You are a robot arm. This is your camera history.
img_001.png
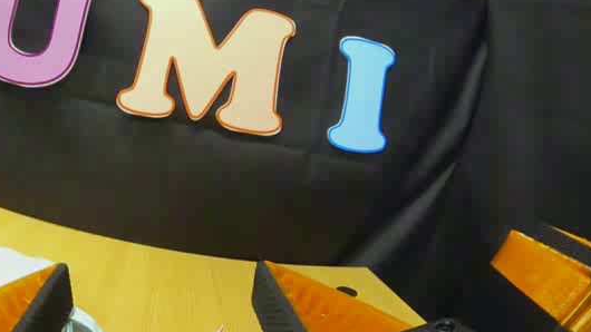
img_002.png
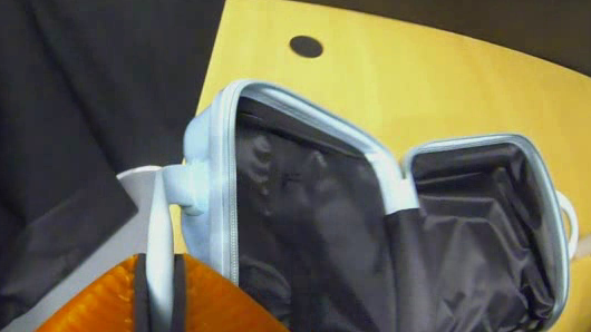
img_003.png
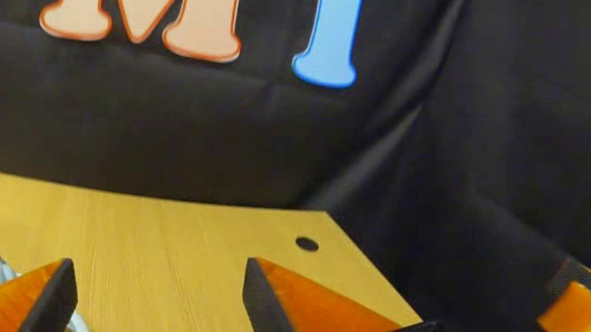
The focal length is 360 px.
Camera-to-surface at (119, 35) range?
The surface at (119, 35) lies at roughly 50.2 cm from the camera.
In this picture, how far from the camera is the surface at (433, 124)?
The camera sees the surface at (433, 124) at a depth of 95.0 cm.
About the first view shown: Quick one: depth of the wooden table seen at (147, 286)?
From where the picture was taken, the wooden table seen at (147, 286) is about 58.0 cm away.
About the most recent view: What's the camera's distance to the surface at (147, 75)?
The distance between the lens and the surface at (147, 75) is 56.6 cm.
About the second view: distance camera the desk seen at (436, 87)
The camera depth at the desk seen at (436, 87) is 58.2 cm.
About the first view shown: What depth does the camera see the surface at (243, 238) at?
The range from the camera to the surface at (243, 238) is 82.6 cm.
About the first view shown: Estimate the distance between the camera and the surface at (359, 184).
The distance from the camera to the surface at (359, 184) is 88.1 cm.
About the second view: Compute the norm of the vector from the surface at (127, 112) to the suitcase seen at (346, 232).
The surface at (127, 112) and the suitcase seen at (346, 232) sit about 72.1 cm from each other.
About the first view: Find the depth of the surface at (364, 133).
The surface at (364, 133) appears at a camera distance of 84.7 cm.
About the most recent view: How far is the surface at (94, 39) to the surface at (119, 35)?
The actual distance between the surface at (94, 39) and the surface at (119, 35) is close to 4.5 cm.
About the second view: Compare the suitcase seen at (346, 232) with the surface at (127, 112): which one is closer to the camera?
Comparing the suitcase seen at (346, 232) and the surface at (127, 112), the smaller distance from the camera belongs to the suitcase seen at (346, 232).
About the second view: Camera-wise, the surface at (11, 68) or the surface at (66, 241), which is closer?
For the surface at (11, 68) versus the surface at (66, 241), closer to the camera is the surface at (11, 68).
